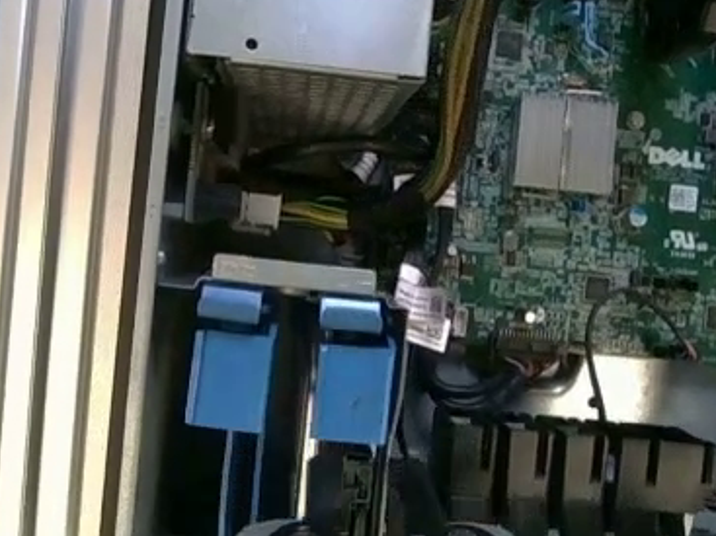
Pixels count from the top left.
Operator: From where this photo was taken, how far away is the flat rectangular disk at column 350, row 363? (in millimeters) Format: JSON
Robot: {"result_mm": 210}
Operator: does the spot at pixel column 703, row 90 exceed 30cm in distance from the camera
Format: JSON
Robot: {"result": true}
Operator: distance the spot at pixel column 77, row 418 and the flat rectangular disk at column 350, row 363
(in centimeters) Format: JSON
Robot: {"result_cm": 20.6}
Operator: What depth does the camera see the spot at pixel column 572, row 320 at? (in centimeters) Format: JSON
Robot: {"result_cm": 35.9}
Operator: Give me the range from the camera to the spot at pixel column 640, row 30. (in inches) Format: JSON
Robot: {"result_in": 14.0}
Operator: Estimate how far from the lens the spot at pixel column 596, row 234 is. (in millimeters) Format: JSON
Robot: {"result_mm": 358}
